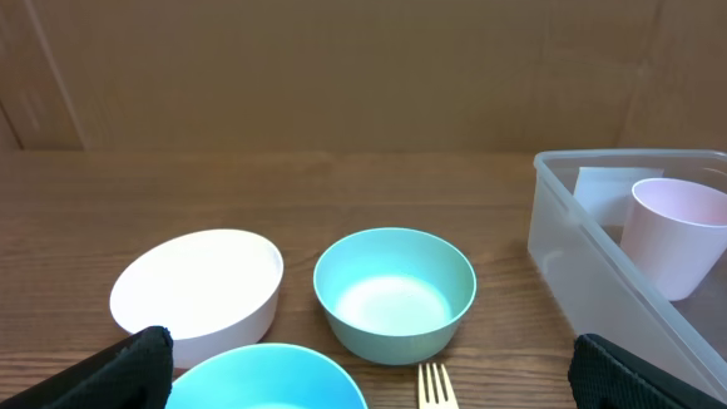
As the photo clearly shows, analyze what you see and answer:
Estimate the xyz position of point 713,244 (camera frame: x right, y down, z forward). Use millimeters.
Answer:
(251, 28, 281)

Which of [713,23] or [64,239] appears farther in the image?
[713,23]

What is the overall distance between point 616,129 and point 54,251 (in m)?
0.723

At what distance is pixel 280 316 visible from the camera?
1.084 feet

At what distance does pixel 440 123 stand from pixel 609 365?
0.535 meters

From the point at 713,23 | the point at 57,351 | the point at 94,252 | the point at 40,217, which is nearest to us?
the point at 57,351

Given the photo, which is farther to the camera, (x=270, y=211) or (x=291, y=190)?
(x=291, y=190)

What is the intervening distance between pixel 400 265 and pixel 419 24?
33.2 cm

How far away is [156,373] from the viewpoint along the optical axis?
3.50 inches

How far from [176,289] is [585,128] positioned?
0.576 m

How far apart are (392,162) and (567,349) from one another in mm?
349

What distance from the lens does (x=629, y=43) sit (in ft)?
1.734

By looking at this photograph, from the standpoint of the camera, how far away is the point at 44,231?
43.8 centimetres

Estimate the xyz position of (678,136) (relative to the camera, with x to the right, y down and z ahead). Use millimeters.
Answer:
(476, -103, 594)

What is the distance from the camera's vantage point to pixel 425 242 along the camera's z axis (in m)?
0.341

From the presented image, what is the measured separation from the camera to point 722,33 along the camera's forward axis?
0.520m

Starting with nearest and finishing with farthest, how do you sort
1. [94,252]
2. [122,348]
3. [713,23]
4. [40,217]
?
[122,348], [94,252], [40,217], [713,23]

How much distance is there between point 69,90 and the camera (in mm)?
574

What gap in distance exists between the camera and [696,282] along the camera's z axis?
314mm

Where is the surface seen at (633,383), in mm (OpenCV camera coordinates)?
(49, 32, 72)

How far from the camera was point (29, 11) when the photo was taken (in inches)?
20.59

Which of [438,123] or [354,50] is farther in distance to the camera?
[438,123]

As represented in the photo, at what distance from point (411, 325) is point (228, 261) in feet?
0.528
